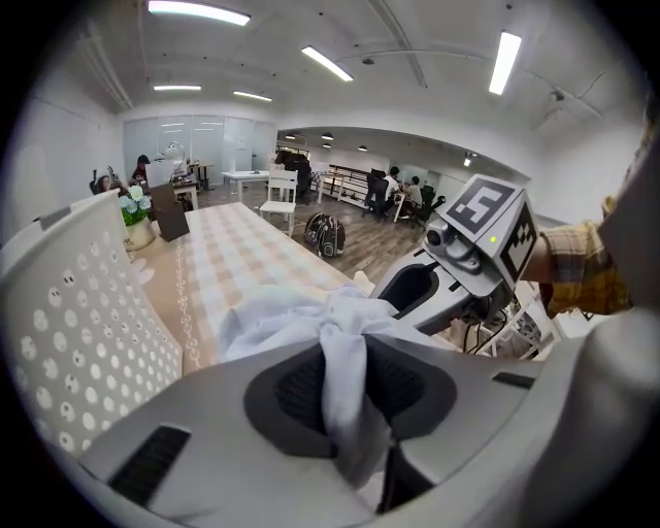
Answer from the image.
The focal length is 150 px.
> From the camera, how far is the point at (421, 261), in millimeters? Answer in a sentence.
I'd estimate 167 mm.
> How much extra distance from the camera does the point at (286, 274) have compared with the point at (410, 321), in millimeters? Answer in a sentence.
Depth difference is 197 mm.
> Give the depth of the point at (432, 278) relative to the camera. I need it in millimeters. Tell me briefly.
Somewhere near 141 mm.
